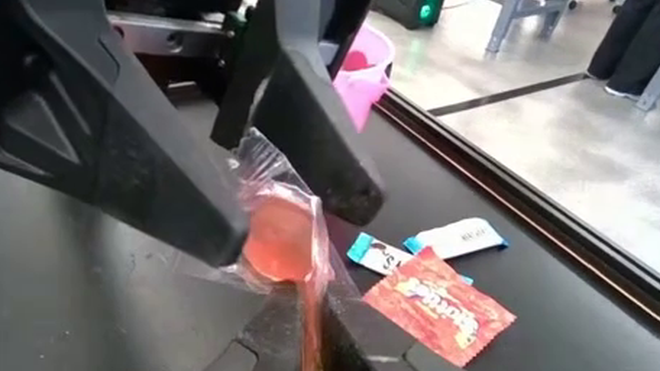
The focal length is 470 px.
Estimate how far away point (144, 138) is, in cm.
9.0
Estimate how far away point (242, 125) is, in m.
0.15
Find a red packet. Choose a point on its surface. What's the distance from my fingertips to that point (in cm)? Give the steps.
Where the fingertips would meet: at (309, 308), depth: about 10.9 cm
Red packet: at (446, 313), depth: about 34.1 cm
Forward = object depth - fingertip depth = 34.1 - 10.9 = 23.2 cm
Right of the fingertips: about 12.2 cm
Down from the fingertips: about 4.4 cm
Straight-line distance = sqrt(forward^2 + right^2 + down^2) = sqrt(23.2^2 + 12.2^2 + 4.4^2) = 26.6 cm
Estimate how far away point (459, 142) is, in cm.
51.4
